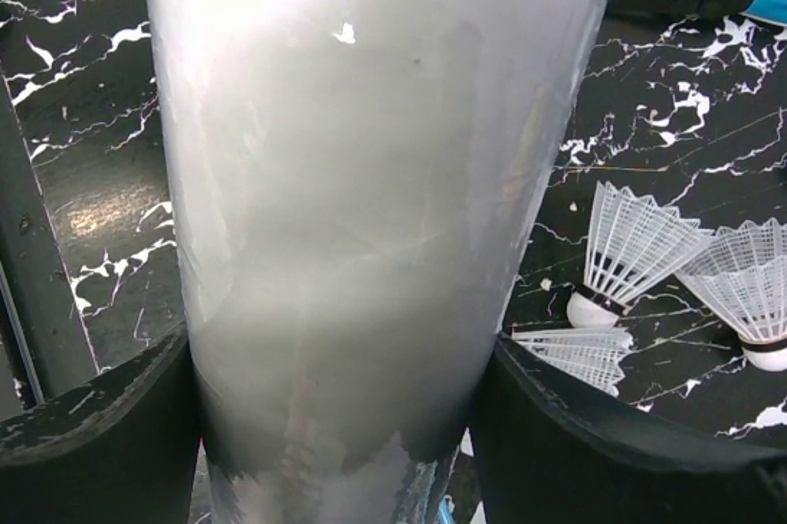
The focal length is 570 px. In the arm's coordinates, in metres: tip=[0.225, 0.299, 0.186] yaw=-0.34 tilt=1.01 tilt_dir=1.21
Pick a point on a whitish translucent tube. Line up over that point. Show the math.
Whitish translucent tube: pixel (367, 65)
Spot straight below the gripper: (340, 331)
Offset right in the picture: about 0.000 m
Offset up in the picture: about 0.029 m
Picture right, in the arm's axes = (cos(yaw), sin(yaw)) = (cos(-0.34), sin(-0.34)) = (0.943, -0.333)
Picture up, in the arm's axes = (-sin(yaw), cos(yaw)) = (0.333, 0.943)
Move = offset right * picture right + offset up * picture up = 0.000 * (0.943, -0.333) + 0.029 * (0.333, 0.943) = (0.010, 0.027) m
Target = tip + move = (0.225, 0.299) + (0.010, 0.027) = (0.235, 0.326) m
Distance to move = sqrt(0.010^2 + 0.027^2) = 0.029 m
Lined up before the move (within 0.02 m)? 0.029 >= 0.02, so no
